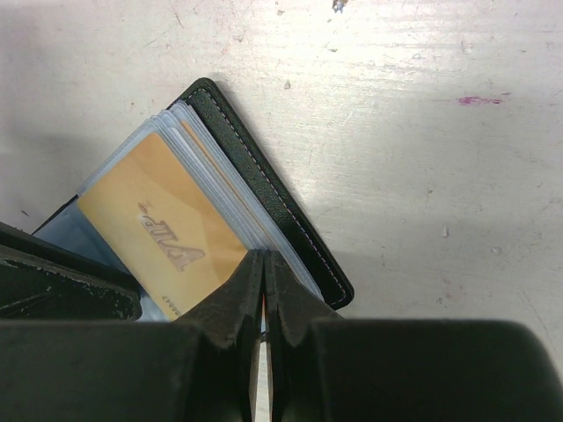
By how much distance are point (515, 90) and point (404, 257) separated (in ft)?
0.215

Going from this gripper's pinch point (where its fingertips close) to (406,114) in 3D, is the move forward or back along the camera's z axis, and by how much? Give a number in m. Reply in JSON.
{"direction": "back", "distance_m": 0.019}

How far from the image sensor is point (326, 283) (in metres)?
0.152

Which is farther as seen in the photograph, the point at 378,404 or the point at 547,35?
the point at 547,35

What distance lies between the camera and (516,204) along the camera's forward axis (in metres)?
0.127

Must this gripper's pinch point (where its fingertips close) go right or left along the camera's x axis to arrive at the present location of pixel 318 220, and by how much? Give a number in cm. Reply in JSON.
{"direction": "right", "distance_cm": 2.2}

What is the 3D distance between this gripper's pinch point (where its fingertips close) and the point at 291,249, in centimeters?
1.2

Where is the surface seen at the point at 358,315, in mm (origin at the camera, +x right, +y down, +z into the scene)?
(31, 42, 155)

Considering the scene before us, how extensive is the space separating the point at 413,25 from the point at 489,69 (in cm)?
2.8

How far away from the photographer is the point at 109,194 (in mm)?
158

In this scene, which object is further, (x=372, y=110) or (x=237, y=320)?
(x=372, y=110)

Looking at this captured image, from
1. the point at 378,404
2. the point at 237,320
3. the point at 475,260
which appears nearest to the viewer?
the point at 378,404

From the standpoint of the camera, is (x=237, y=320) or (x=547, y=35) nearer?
(x=237, y=320)

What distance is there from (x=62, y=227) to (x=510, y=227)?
19.1 cm

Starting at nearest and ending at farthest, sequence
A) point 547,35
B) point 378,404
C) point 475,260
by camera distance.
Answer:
point 378,404, point 547,35, point 475,260

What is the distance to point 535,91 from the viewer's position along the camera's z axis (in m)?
0.118

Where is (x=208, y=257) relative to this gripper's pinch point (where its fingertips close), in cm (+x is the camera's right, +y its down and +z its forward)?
(-2.3, 0.1, 0.7)

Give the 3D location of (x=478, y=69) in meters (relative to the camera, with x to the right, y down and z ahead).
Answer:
(0.062, -0.045, 0.121)

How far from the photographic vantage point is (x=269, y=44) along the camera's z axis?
13.9cm

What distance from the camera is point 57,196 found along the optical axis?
0.189m

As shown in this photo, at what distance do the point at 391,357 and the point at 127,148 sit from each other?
142mm

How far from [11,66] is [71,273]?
10.9 centimetres

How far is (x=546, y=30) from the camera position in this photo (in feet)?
0.371

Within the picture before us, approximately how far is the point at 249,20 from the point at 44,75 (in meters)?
0.105

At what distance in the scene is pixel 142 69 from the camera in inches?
6.17

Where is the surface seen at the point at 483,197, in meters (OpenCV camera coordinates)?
(0.068, -0.005, 0.130)

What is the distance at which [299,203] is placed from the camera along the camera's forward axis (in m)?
0.150
